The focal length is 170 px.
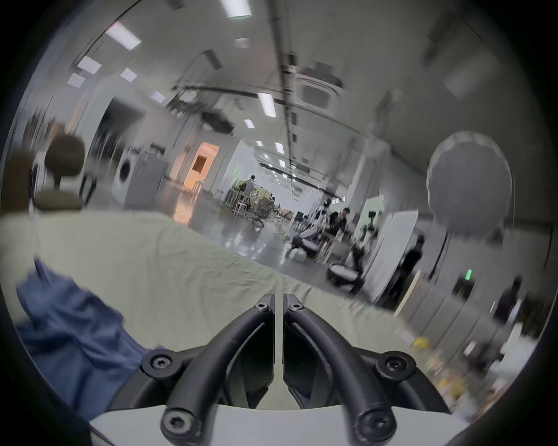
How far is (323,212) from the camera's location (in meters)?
3.956

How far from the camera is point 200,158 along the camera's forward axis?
6.655m

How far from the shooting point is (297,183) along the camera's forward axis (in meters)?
7.501

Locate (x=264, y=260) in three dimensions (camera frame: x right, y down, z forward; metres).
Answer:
(-0.262, 0.636, 2.849)

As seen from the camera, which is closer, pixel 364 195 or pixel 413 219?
pixel 413 219

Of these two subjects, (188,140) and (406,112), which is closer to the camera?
(406,112)

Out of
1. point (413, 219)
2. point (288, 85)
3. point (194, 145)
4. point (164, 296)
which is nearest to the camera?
point (164, 296)

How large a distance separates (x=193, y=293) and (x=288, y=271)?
237.3cm

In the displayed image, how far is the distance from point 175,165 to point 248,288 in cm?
750.6

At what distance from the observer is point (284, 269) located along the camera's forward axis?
2.768 meters

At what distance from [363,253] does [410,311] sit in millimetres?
1894

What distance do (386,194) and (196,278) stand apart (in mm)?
7664

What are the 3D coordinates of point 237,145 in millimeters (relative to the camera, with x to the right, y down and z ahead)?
(-1811, -3438, 6595)

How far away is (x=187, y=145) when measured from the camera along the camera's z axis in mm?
6245

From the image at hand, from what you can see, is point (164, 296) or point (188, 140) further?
point (188, 140)

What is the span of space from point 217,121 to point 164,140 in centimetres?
255.6

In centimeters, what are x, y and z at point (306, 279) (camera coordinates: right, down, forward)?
(46.3, 95.6, 272.8)

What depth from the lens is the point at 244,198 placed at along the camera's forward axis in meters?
5.943

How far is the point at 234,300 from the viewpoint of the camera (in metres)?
0.619

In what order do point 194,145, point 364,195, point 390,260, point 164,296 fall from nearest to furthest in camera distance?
1. point 164,296
2. point 390,260
3. point 364,195
4. point 194,145

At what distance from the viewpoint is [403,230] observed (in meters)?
2.457

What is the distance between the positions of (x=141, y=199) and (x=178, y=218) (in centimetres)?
98.5

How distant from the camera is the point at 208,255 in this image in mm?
895
